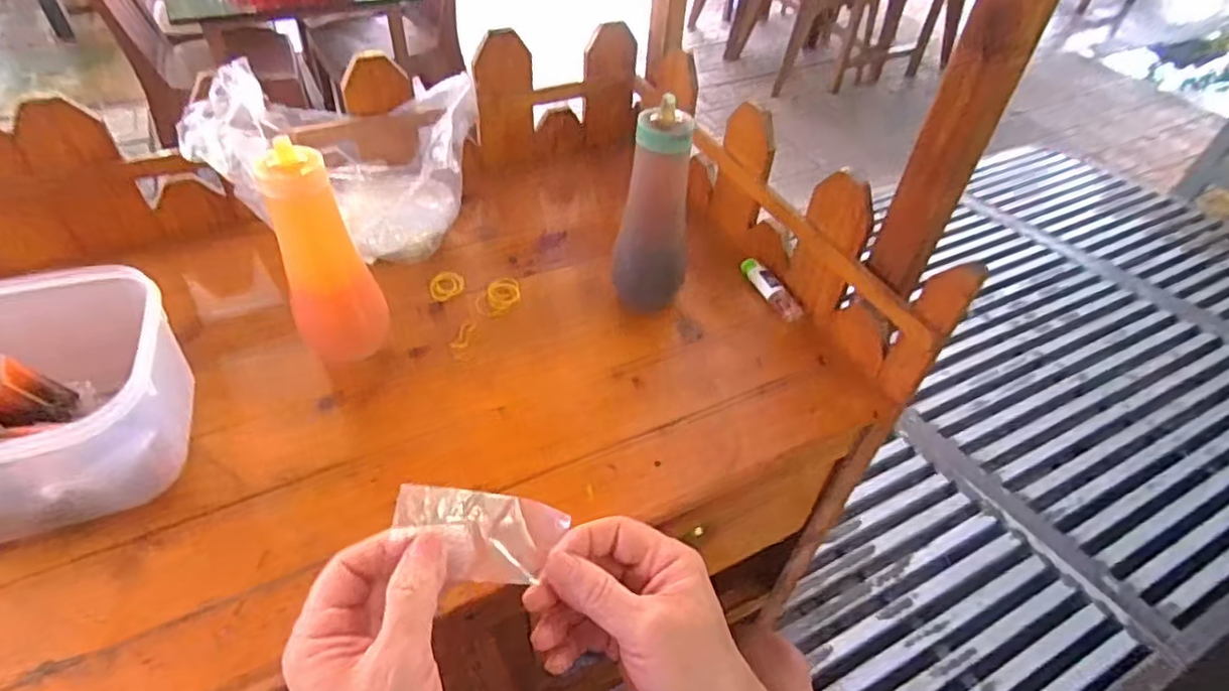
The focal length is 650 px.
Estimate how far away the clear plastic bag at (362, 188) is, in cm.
60.6
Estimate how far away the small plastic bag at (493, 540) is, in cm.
34.5
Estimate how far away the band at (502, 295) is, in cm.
60.7
